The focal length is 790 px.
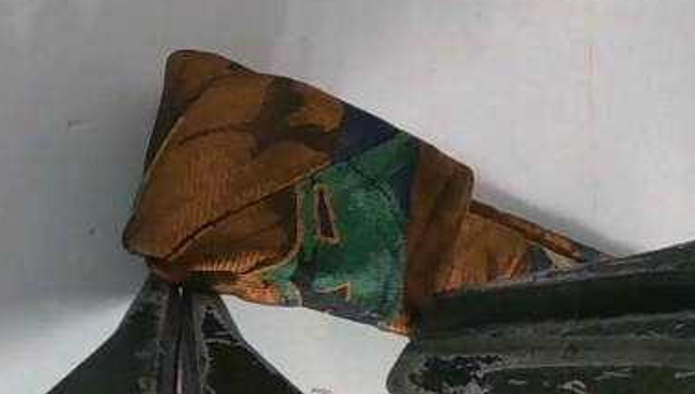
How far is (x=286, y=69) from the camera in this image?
0.543ft

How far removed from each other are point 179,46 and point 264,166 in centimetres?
3.7

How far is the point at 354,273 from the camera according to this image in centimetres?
13.1

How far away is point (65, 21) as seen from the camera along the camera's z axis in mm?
128

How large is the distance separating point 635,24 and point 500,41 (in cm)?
6.9

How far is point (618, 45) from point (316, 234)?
0.165m

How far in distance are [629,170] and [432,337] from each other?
6.03 inches

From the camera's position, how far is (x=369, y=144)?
0.134 meters

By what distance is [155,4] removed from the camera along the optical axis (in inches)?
5.55

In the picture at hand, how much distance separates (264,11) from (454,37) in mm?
61

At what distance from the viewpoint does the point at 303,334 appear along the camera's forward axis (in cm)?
17.9

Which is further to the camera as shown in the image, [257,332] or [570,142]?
[570,142]

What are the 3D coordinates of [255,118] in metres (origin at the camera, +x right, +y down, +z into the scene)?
(-0.015, -0.012, 0.125)

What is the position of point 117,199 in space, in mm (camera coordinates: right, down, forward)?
(-42, 0, 140)

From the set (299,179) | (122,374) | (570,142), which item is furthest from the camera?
(570,142)

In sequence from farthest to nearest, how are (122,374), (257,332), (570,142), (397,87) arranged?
(570,142) → (397,87) → (257,332) → (122,374)

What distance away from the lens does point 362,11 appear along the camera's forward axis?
0.588ft

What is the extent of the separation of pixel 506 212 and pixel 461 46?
4.7 cm

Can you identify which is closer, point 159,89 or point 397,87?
point 159,89

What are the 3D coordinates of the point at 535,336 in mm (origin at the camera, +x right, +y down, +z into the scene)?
(29, 22, 134)

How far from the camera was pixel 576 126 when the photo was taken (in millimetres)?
249

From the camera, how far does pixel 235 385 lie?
88mm

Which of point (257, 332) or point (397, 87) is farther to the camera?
point (397, 87)
